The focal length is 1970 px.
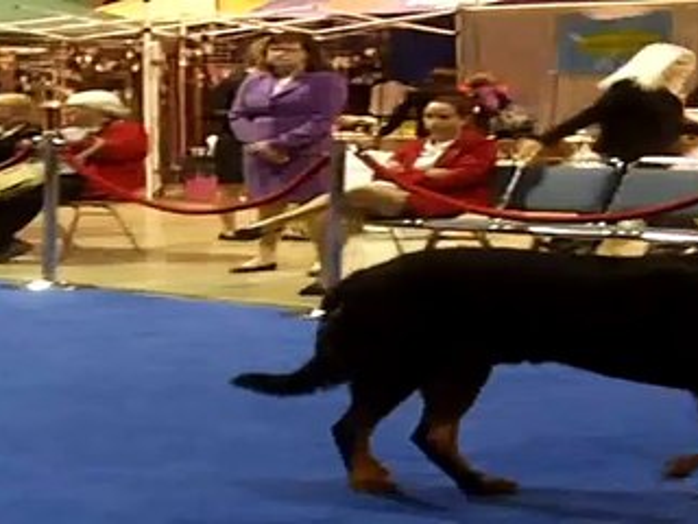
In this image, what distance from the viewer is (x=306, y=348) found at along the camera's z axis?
716 cm

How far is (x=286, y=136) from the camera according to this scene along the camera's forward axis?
9.82 m

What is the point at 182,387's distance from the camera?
611cm

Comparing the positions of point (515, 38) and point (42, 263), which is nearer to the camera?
point (42, 263)

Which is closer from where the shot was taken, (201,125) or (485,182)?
(485,182)

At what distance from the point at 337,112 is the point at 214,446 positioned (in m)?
4.91

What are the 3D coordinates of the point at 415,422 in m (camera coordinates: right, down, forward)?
(0.18, 0.44, 5.40)

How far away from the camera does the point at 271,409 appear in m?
5.64

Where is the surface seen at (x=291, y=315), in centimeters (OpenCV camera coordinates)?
(-24, 22, 811)

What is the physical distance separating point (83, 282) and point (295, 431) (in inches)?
171

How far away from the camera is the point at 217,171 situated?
1358 cm

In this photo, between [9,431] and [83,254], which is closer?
[9,431]

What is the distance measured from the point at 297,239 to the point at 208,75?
506 centimetres

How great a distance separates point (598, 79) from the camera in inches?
502

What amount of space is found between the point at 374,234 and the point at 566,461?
409 centimetres

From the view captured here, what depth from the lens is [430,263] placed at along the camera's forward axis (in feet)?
14.3

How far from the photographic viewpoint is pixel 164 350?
6993 mm

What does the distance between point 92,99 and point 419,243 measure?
2.41 meters

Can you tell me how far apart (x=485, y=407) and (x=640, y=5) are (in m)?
6.96

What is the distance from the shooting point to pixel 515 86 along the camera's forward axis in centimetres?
1346

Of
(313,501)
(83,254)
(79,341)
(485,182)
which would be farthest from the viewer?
(83,254)

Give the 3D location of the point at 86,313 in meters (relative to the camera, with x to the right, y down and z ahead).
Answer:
(-1.09, 0.21, 8.16)

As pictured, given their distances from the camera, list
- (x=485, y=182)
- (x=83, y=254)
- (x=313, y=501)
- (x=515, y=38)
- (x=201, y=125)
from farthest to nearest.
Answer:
(x=201, y=125) > (x=515, y=38) > (x=83, y=254) > (x=485, y=182) > (x=313, y=501)
